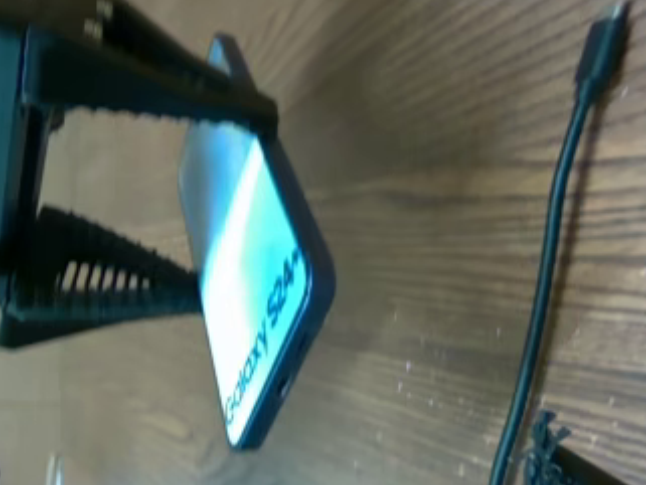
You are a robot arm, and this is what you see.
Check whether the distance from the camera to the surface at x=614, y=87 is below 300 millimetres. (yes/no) Yes.
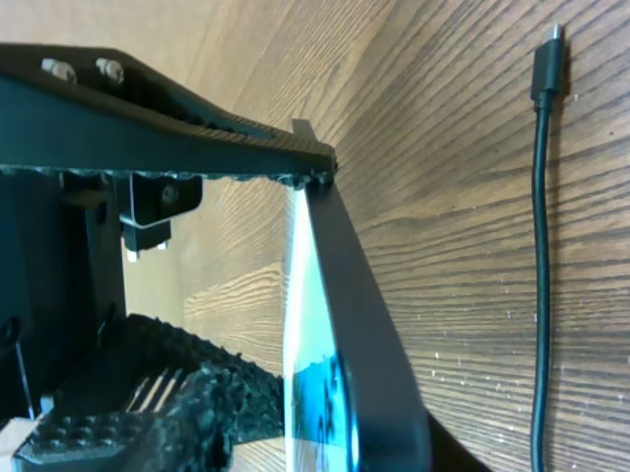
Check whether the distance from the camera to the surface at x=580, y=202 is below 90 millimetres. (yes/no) No.
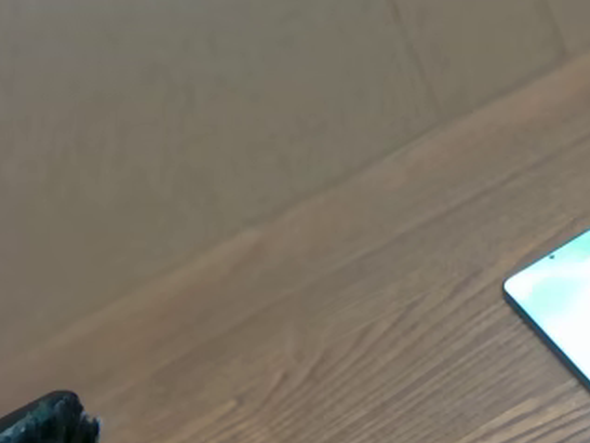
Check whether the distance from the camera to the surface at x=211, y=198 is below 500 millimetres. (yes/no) No.
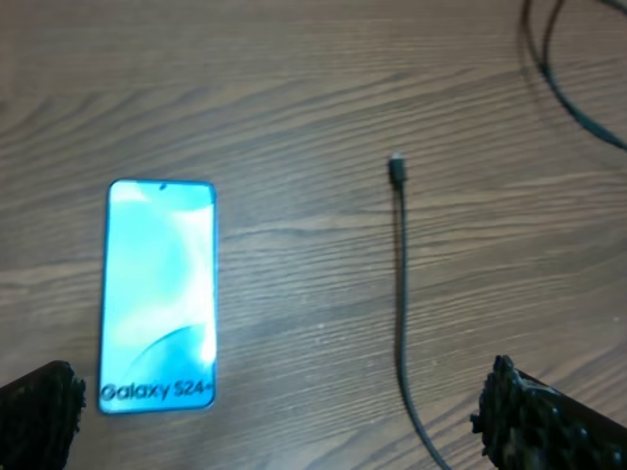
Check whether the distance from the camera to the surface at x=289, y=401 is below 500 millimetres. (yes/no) Yes.
